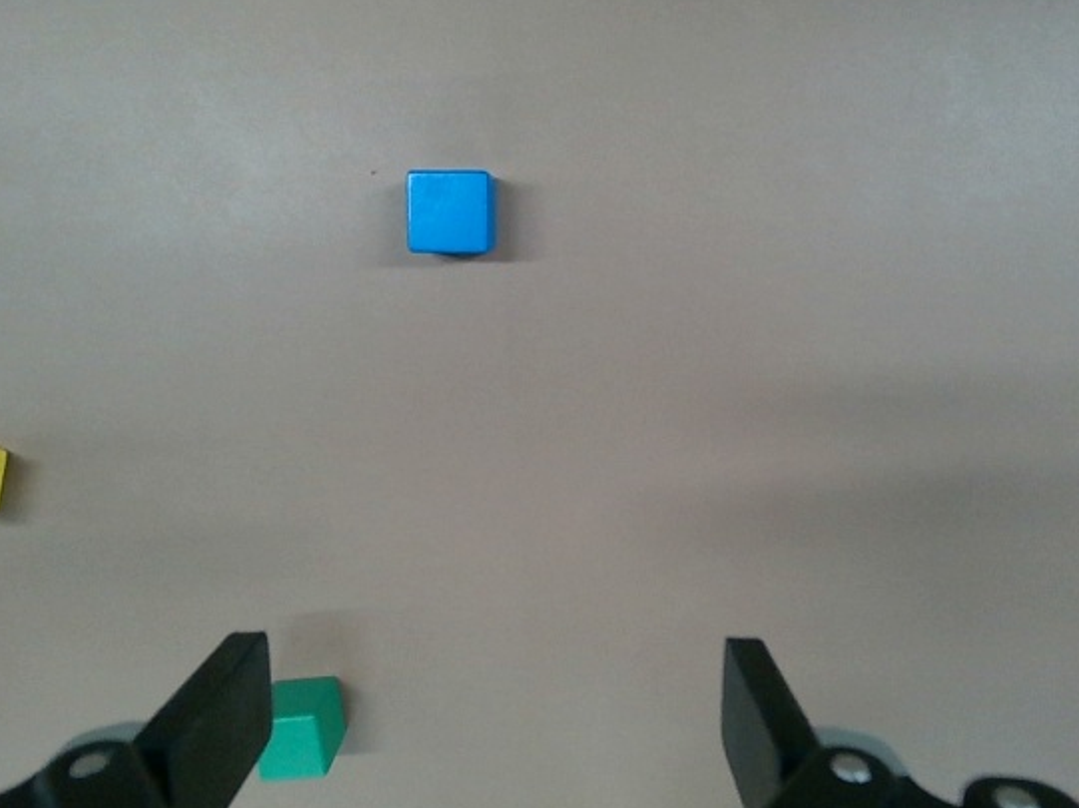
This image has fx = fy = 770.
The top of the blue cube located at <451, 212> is 5.3 centimeters above the tabletop.
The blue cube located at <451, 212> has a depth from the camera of 46.6 centimeters.
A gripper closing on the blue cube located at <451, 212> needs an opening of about 5.3 centimeters.
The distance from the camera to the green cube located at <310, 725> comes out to 53.1 centimeters.
